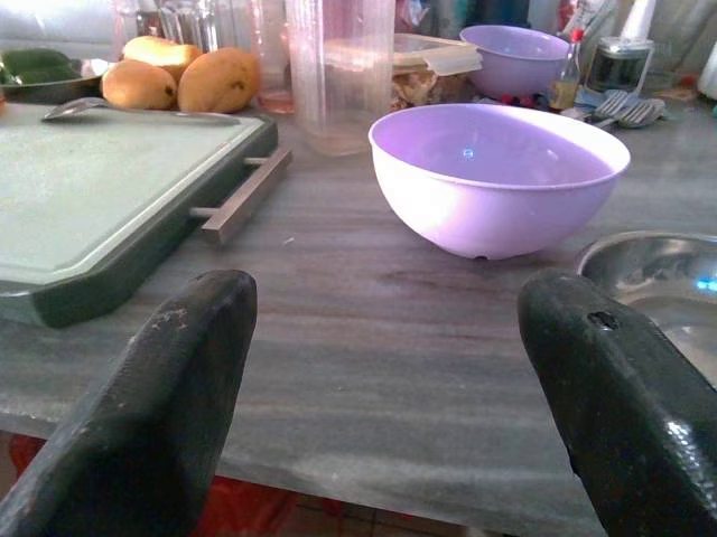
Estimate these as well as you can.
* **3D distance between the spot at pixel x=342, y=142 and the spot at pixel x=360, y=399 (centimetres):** 26.6
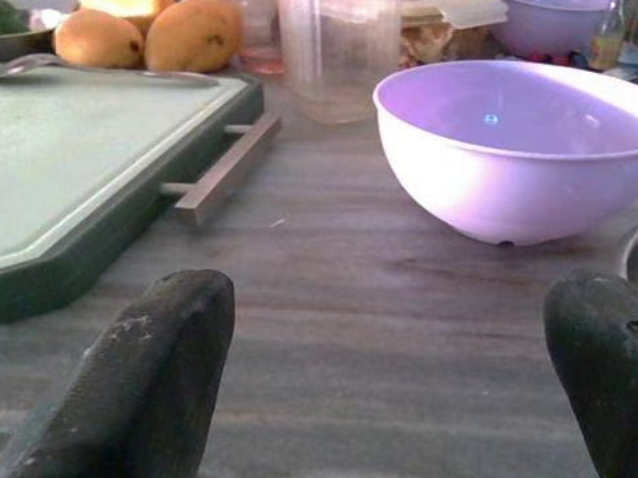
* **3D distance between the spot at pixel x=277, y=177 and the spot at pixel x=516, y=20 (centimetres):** 33.2
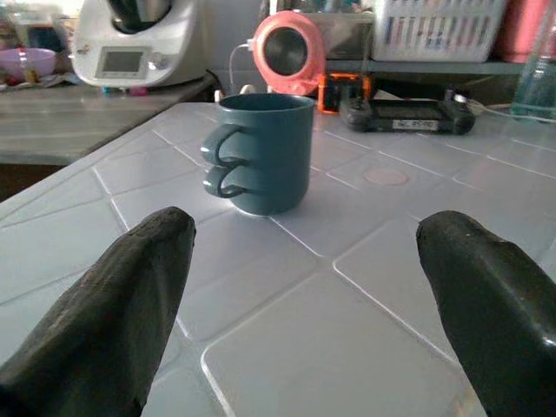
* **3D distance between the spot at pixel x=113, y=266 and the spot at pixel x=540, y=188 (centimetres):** 41.2
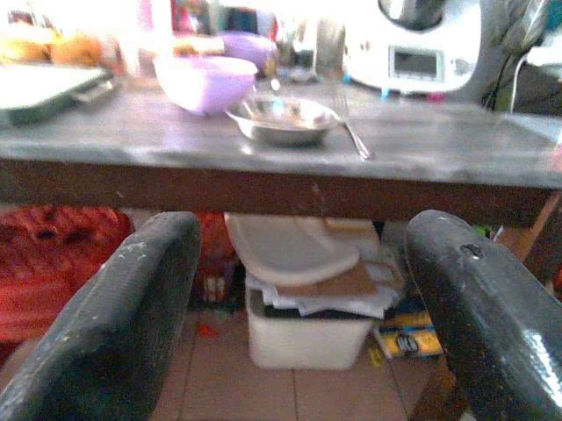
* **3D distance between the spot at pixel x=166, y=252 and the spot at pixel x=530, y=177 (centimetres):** 46.8
